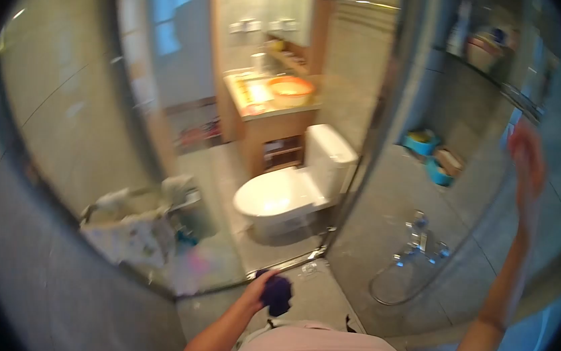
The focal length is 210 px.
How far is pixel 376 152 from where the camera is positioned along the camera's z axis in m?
0.75

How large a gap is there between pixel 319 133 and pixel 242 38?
3.520 ft

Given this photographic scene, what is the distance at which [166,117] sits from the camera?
1.49 m

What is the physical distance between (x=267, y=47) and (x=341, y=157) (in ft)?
3.83

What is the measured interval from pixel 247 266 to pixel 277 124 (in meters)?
1.09

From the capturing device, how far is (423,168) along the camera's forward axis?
55.5cm

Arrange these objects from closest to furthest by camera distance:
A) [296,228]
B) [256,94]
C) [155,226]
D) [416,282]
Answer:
[155,226]
[416,282]
[256,94]
[296,228]

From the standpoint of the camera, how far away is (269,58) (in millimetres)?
1578

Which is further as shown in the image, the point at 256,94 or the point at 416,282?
the point at 256,94

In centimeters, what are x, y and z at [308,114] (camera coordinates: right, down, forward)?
(20.4, -45.1, 146.7)

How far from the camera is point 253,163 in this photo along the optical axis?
74.74 inches

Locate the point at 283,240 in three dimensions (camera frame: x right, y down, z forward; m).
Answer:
(0.022, 0.498, 1.522)

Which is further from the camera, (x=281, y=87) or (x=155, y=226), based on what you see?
(x=281, y=87)

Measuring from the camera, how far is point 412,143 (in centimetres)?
60.0

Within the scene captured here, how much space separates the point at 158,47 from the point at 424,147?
181.5cm

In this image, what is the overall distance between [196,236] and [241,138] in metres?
1.53

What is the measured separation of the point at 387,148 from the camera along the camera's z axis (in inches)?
27.00

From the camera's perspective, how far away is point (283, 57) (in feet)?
4.74

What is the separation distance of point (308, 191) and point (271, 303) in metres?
1.14

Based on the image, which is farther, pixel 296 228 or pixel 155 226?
pixel 296 228

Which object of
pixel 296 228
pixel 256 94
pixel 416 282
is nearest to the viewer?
pixel 416 282

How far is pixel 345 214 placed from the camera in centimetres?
104.4

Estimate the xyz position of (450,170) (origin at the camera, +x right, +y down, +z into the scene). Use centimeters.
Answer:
(53.4, -0.9, 48.8)
